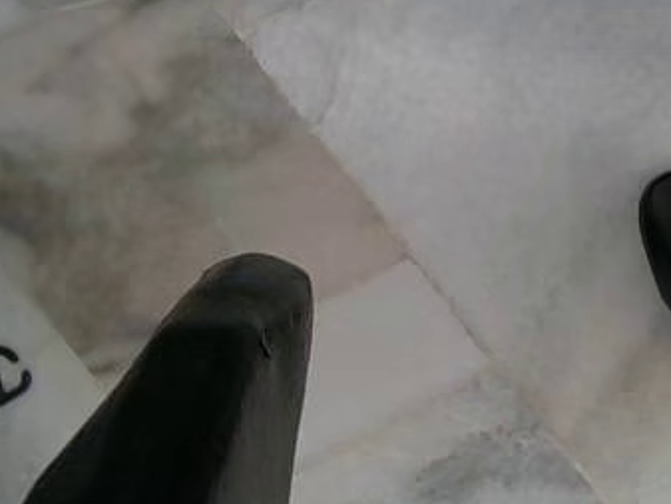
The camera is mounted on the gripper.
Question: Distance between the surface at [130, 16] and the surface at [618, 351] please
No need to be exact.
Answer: 48cm

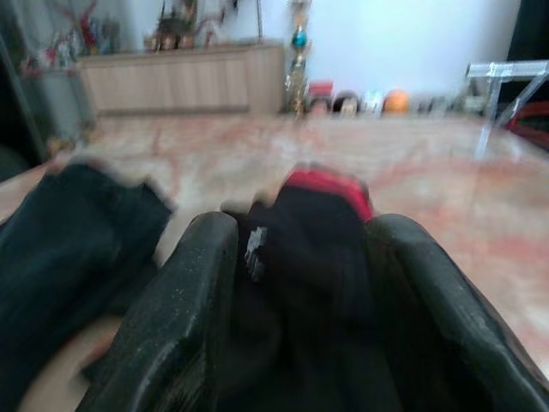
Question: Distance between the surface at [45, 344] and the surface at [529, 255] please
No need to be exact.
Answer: 38cm

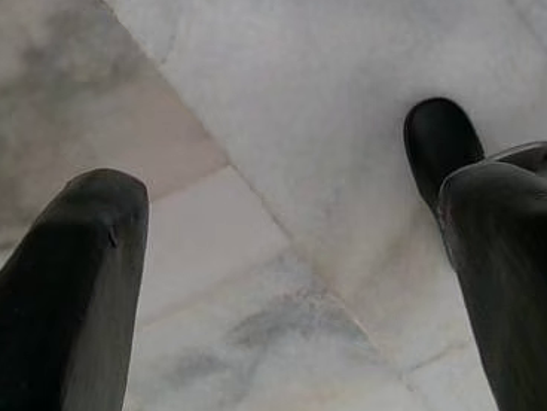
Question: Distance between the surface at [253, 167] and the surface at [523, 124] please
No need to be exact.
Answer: 28cm

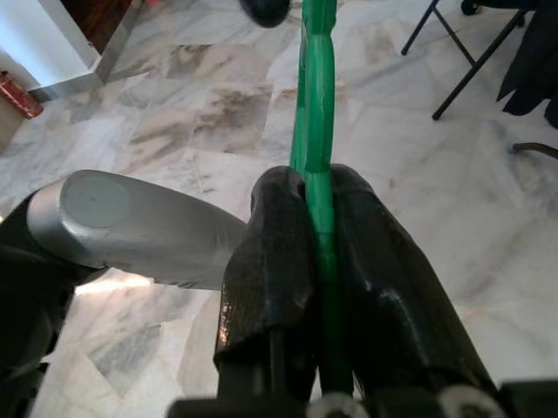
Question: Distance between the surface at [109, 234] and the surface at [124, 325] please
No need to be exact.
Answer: 93cm

